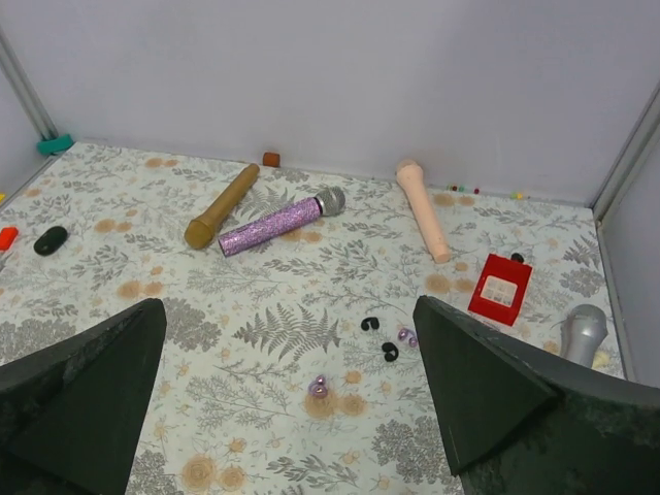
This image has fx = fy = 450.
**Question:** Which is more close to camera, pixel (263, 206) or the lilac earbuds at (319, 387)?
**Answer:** The lilac earbuds at (319, 387)

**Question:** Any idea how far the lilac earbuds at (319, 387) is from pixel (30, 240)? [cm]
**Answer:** 61.5 cm

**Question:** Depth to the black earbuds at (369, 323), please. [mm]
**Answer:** 655 mm

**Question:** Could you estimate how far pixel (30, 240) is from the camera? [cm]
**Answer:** 78.8 cm

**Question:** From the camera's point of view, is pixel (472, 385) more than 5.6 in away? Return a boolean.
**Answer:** False

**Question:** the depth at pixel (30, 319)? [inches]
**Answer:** 26.2 in

